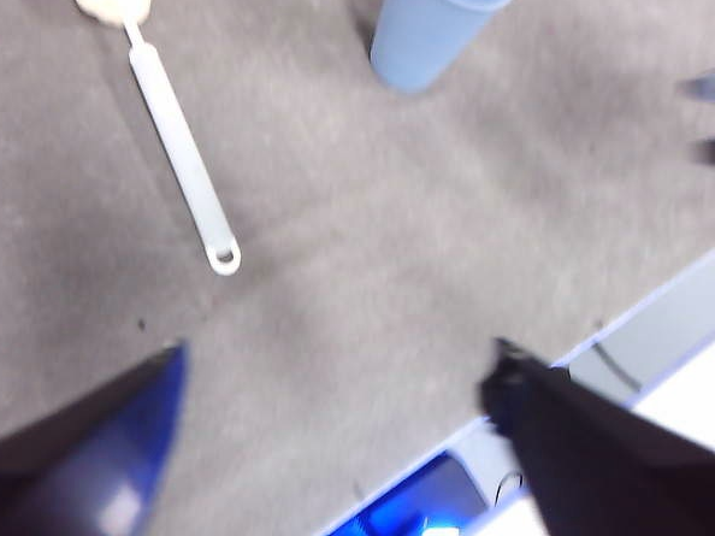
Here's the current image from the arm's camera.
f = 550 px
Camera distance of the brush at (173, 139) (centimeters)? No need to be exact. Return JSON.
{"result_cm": 36}
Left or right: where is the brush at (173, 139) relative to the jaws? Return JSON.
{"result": "left"}
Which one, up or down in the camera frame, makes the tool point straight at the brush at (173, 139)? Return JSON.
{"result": "up"}
